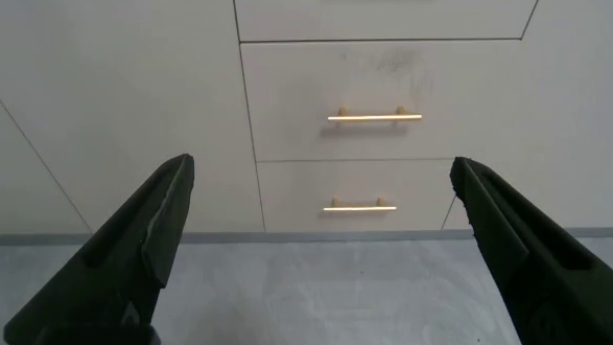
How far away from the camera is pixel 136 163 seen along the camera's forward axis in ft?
2.11

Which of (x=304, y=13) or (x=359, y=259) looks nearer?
(x=304, y=13)

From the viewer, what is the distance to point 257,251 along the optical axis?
0.80 metres

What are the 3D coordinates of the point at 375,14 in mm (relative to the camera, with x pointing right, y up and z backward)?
(92, 213, -459)

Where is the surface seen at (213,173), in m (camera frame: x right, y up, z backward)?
(-0.183, -0.001, -0.666)

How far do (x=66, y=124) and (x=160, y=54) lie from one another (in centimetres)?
23.8

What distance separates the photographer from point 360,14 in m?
0.46

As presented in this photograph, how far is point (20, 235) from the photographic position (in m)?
0.83

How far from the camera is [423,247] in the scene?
2.638ft

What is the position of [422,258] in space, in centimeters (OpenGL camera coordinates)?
(26.6, -19.8, -78.5)

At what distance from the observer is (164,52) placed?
48.7 centimetres

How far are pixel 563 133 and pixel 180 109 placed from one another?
2.220 ft

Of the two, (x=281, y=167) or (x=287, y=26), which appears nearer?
(x=287, y=26)

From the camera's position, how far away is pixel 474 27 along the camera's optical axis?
1.563ft

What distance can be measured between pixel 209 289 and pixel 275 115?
42.1cm

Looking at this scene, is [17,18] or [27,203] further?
[27,203]

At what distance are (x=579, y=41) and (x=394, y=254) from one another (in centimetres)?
51.7

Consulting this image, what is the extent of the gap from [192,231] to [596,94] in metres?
0.84

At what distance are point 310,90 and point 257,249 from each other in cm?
42.5

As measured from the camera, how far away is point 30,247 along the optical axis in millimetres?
810

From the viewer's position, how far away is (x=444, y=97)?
1.827ft
